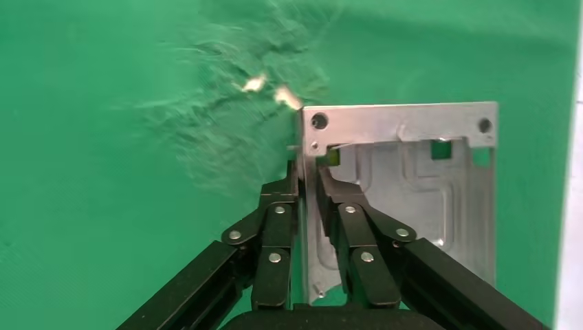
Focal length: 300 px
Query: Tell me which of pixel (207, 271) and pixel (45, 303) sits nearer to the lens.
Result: Pixel (207, 271), I think.
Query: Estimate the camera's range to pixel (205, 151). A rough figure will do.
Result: That's 18 cm.
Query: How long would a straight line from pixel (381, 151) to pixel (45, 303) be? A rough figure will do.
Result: Around 20 cm, point to point.
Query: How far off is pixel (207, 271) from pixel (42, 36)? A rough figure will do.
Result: Just about 17 cm.
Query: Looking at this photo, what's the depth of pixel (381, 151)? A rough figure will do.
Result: That's 16 cm.
